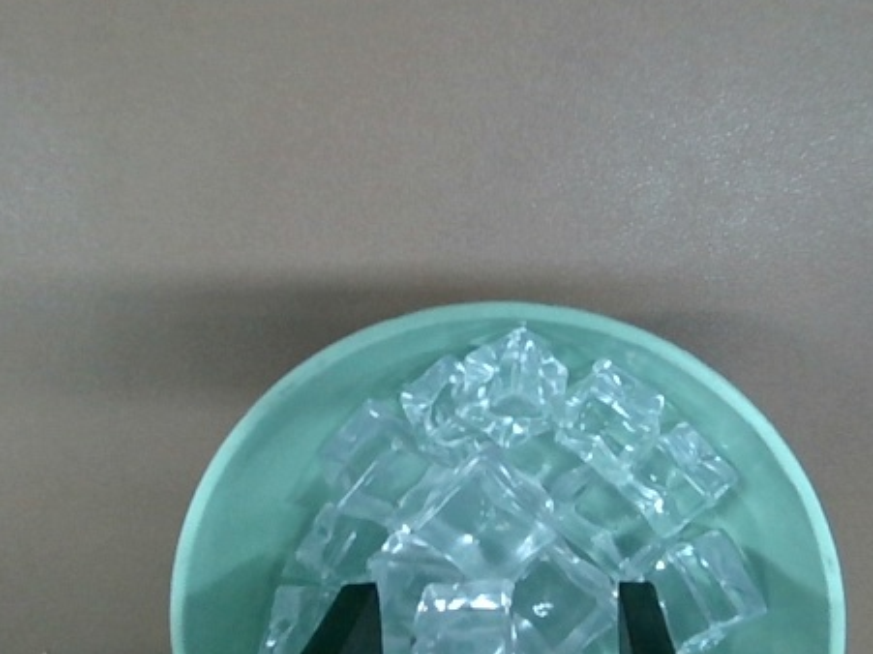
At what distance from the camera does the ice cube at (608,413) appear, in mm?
167 millimetres.
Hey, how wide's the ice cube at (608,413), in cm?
2.2 centimetres.
